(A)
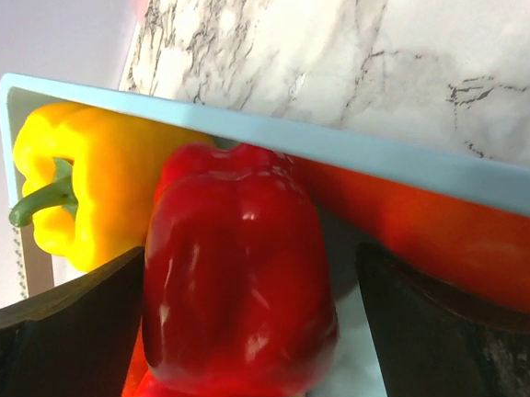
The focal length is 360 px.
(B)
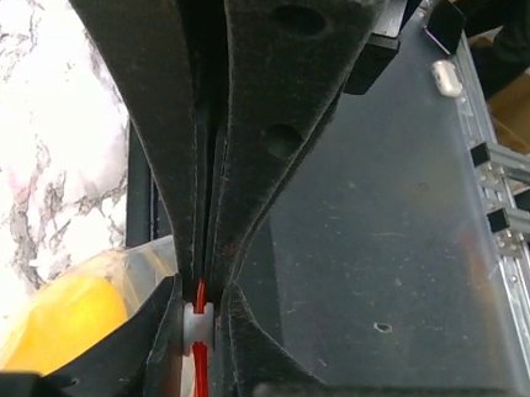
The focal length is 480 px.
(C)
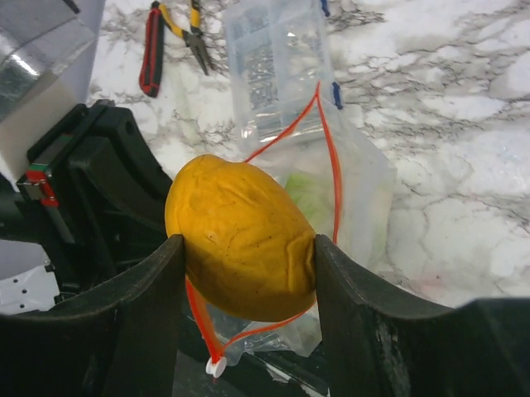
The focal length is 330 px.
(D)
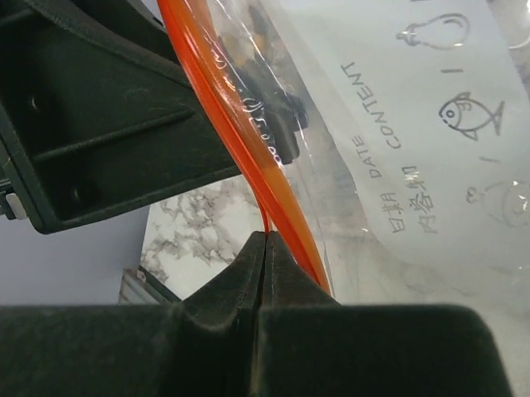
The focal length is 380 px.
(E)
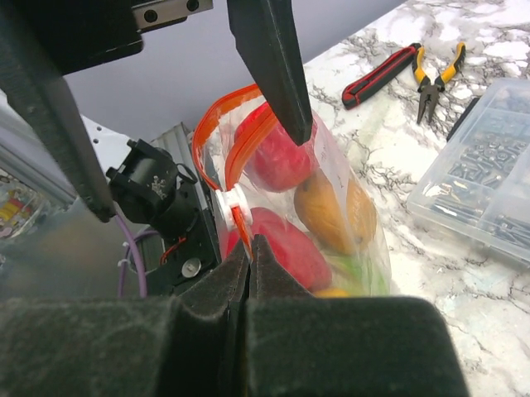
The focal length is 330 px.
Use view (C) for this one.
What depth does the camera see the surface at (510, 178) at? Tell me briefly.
It's 32.4 cm away.

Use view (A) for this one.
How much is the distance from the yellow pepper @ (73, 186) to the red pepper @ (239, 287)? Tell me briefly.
Approximately 8.9 cm.

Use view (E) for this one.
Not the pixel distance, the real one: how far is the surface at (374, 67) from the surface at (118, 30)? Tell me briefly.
It's about 50.6 cm.

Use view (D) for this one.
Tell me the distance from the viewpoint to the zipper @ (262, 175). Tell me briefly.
That's 11.9 cm.

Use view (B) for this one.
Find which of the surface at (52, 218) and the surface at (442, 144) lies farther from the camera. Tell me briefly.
The surface at (442, 144) sits farther back.

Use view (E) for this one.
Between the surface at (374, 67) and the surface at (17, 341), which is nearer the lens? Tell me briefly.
Looks like the surface at (17, 341).

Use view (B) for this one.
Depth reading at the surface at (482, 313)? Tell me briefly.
That's 63.5 cm.

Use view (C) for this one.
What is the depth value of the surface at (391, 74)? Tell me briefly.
Maybe 37.8 cm.

